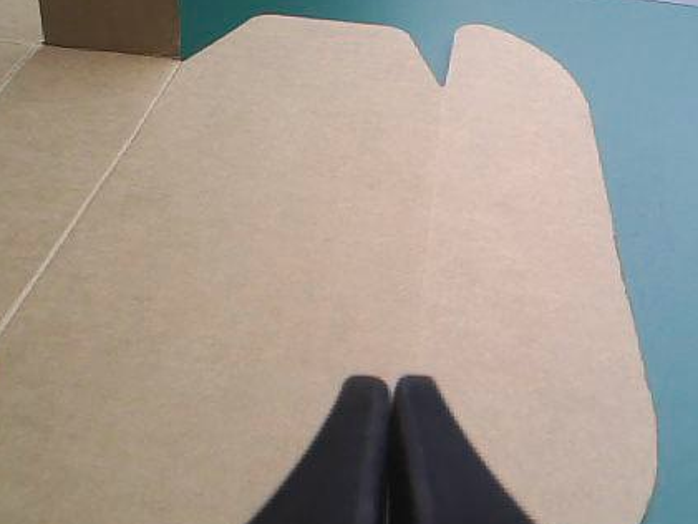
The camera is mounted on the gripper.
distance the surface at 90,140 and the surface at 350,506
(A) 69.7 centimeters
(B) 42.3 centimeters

B

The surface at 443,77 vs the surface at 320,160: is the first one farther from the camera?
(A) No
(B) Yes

B

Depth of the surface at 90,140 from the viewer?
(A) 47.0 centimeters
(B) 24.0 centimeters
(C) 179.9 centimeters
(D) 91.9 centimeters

A

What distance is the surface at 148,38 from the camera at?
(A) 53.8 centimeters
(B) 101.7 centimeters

A

